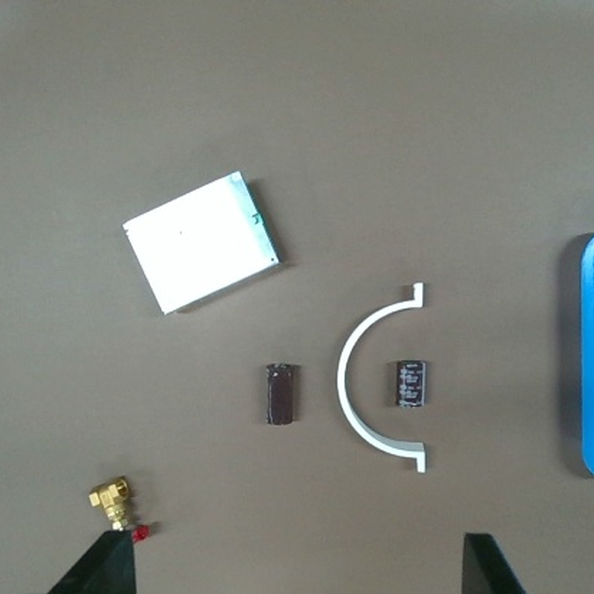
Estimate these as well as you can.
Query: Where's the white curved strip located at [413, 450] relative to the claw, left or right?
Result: Confirmed: right.
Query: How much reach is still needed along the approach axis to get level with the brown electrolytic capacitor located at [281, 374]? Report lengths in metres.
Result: 0.424 m in the pointing direction.
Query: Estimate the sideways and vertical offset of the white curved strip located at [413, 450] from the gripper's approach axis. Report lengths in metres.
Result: Go 0.095 m to the right and 0.081 m down.
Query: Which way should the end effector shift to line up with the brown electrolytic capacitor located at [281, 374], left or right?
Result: Left for the brown electrolytic capacitor located at [281, 374].
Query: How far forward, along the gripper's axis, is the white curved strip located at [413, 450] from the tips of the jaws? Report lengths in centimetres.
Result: That'd be 42.7 cm.
